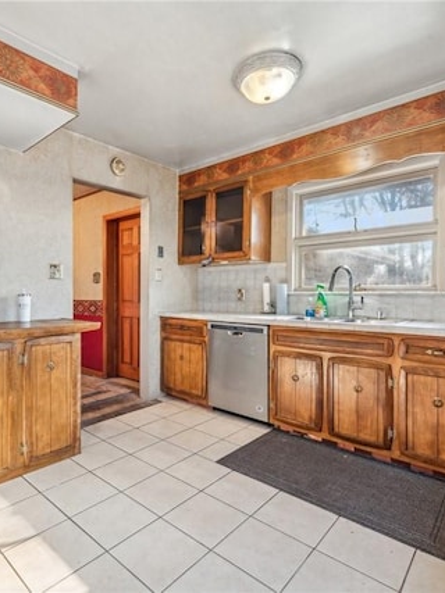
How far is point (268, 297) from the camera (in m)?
3.621
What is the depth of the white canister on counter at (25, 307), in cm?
267.8
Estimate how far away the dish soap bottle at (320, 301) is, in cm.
310.0
